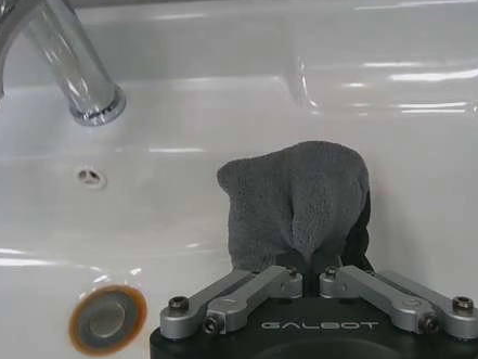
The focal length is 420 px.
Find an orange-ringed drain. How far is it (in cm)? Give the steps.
Location: (108, 317)
Endpoints: (70, 320), (143, 320)
Size in pixels = 143 − 70 = 73 px
Real size ≈ 7.1 cm
Depth = focal length × real size ÷ size in pixels = 420 × 7.1 ÷ 73 = 40.8 cm
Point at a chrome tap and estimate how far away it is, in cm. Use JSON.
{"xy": [46, 24], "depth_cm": 31.3}
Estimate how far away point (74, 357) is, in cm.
37.6
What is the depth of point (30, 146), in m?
0.380
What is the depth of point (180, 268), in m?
0.412
